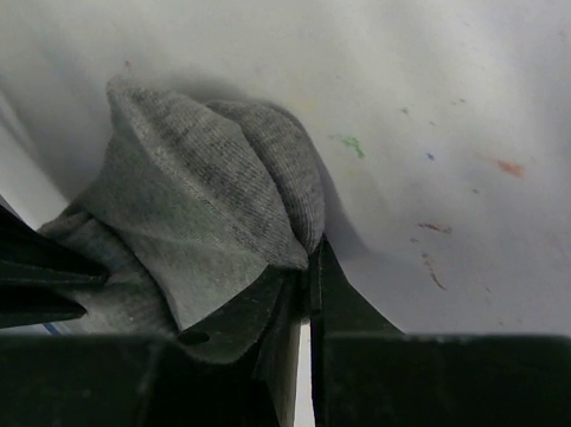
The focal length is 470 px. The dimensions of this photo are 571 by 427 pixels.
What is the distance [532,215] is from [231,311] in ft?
0.236

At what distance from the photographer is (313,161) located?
130 mm

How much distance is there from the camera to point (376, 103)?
0.110 meters

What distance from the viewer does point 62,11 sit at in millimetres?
151

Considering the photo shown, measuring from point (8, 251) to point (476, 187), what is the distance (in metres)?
0.154

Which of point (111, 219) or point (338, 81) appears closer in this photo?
point (338, 81)

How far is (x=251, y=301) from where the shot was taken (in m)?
0.097

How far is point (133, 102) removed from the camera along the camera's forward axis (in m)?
0.130

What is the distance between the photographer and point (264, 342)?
0.250 feet

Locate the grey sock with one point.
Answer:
[203, 199]

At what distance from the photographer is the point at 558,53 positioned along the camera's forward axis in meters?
0.083

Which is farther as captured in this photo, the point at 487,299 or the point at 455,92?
the point at 487,299

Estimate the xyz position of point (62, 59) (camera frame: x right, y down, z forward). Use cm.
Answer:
(-7.7, -5.3, 16.5)

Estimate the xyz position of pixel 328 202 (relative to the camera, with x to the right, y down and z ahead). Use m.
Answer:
(0.013, -0.003, 0.137)

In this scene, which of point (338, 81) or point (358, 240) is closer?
point (338, 81)

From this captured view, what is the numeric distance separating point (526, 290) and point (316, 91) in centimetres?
7.5

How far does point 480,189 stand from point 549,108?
2.5 centimetres

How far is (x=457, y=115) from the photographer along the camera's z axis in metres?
0.101
